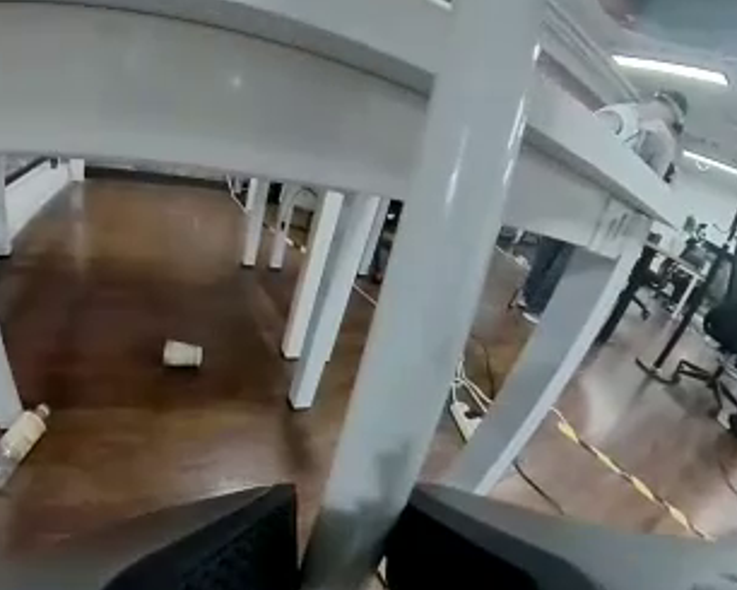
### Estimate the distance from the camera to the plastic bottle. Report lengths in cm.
49.7

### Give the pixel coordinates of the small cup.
(184, 350)

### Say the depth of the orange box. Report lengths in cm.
Not in the image.

